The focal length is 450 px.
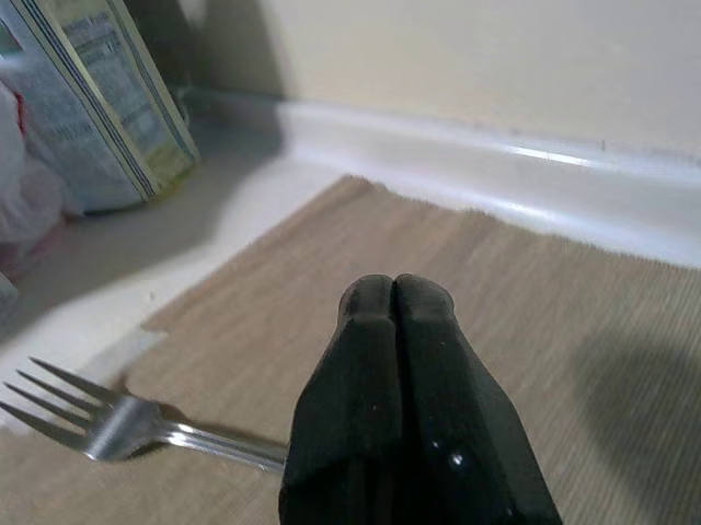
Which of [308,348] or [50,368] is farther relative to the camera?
[50,368]

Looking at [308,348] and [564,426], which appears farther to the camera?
[308,348]

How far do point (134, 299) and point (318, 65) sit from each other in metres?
0.183

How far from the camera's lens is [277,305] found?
20.8 cm

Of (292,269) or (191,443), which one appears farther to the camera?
(292,269)

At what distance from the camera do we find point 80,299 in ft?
0.829

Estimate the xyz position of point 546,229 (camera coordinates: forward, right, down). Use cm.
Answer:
(20.3, 8.9, -1.6)

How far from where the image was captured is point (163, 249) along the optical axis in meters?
0.271

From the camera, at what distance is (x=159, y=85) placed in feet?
1.048

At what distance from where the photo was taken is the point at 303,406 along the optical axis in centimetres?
6.9

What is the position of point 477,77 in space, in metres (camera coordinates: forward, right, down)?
(0.208, 0.059, -0.089)

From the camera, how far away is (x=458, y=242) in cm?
21.1

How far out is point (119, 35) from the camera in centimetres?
28.6

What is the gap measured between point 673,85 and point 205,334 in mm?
213

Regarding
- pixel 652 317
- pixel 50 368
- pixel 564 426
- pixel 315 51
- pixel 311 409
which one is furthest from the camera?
pixel 315 51

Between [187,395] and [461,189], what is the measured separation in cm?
16.6

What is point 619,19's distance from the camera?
15.5 centimetres

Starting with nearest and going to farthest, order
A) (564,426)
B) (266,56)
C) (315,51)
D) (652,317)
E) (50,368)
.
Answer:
(564,426)
(652,317)
(50,368)
(315,51)
(266,56)

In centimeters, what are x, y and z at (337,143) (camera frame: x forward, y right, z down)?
(29.9, -1.0, -8.2)

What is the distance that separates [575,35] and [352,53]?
128mm

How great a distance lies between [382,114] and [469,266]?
120 millimetres

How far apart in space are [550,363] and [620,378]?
2.1 cm

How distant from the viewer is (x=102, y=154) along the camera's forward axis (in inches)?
11.38
